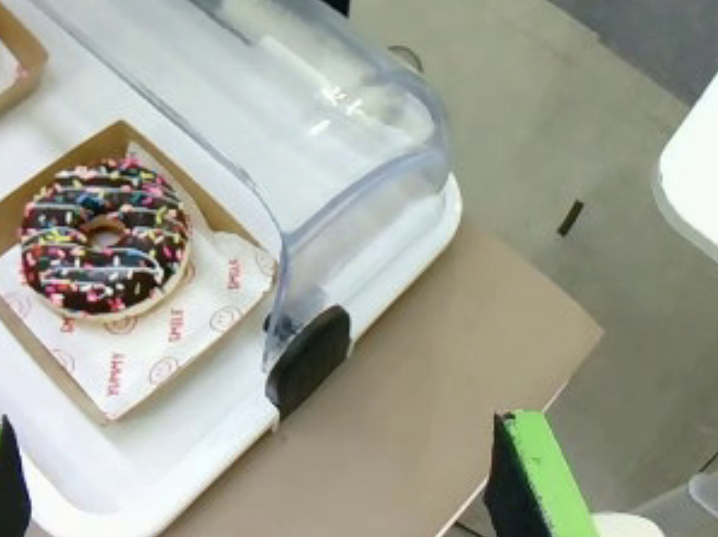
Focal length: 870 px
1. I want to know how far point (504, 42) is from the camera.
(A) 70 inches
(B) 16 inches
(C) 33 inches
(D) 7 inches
(A)
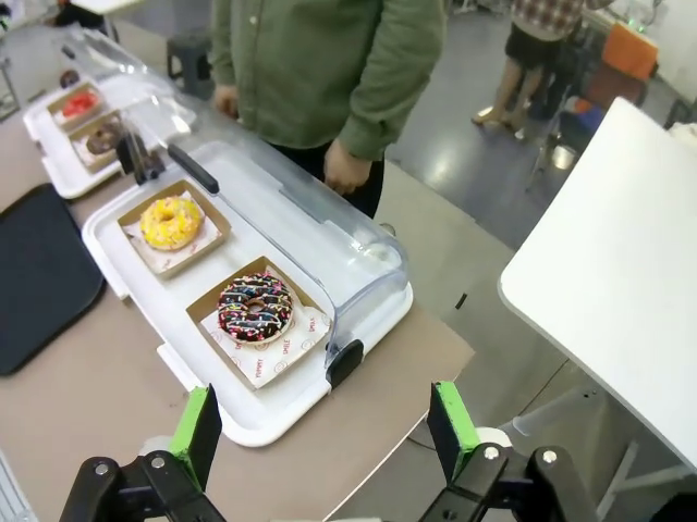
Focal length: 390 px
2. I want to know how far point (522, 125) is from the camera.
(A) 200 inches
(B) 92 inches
(B)
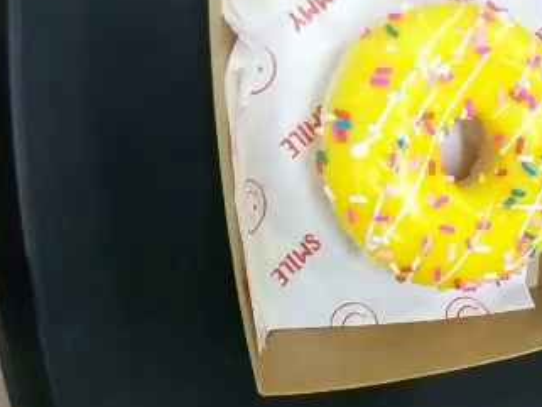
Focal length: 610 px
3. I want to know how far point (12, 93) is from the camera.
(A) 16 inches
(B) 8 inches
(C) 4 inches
(B)
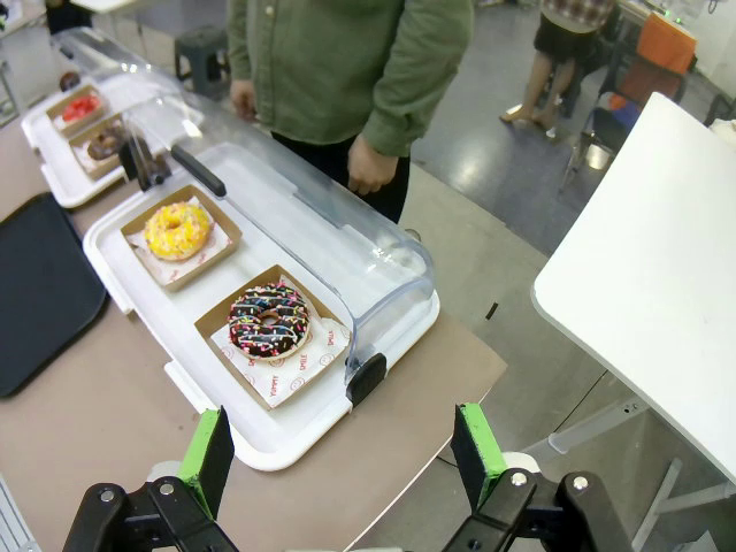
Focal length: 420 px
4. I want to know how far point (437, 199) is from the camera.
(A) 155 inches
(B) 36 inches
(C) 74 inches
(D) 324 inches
(C)
